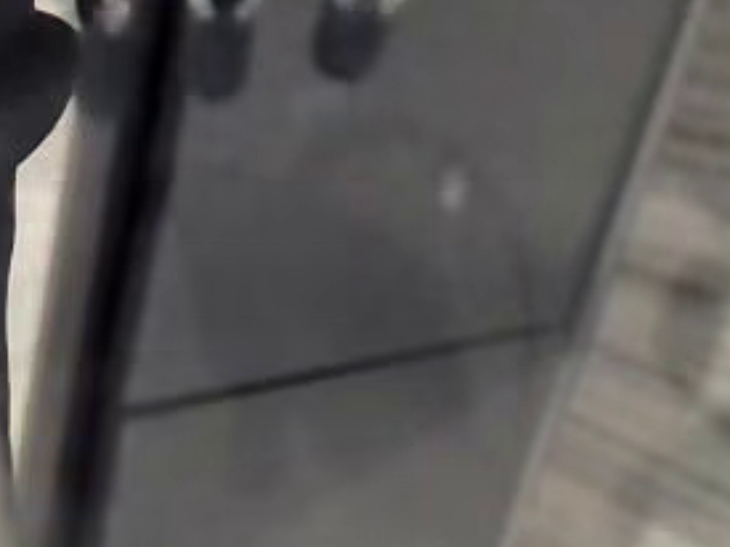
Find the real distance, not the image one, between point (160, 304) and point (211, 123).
6.7 centimetres.
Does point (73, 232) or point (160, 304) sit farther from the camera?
Point (160, 304).
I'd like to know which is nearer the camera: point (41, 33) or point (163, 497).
Point (41, 33).
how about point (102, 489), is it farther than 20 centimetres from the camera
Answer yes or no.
Yes.
